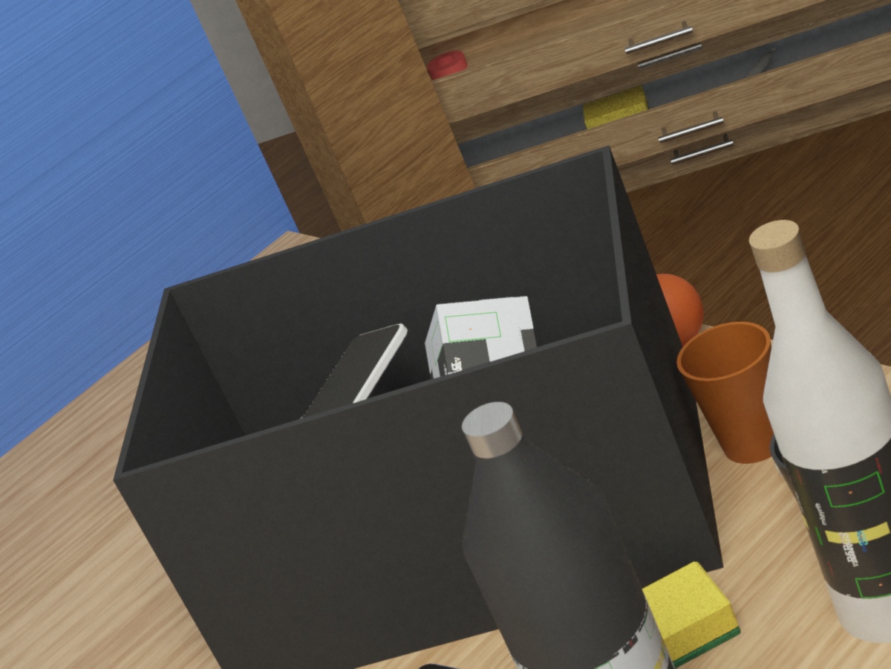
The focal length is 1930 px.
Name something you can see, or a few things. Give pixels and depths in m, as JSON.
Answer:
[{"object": "bottle", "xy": [830, 434], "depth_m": 1.179}]

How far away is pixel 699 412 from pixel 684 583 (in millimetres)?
240

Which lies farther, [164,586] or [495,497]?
[164,586]

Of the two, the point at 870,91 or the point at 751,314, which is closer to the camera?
the point at 751,314

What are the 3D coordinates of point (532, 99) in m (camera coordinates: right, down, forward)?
(0.142, -0.386, 3.175)

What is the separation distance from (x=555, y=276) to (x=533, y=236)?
42 millimetres

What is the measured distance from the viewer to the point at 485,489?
108.5 centimetres

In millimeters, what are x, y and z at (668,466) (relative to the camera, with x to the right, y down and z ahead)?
(155, 91, 1340)

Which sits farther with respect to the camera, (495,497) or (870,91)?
(870,91)

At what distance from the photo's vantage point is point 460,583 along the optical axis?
140.0 cm

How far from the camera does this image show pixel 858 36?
319.8cm

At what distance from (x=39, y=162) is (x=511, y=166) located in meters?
1.357

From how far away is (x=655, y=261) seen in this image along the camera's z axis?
306.1 centimetres

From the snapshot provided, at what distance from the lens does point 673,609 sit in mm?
1323

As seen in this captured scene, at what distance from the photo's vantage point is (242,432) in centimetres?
163.8

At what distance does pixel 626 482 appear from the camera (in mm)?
1349

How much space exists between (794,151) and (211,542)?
2003 millimetres

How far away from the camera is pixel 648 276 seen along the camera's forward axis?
1.489m
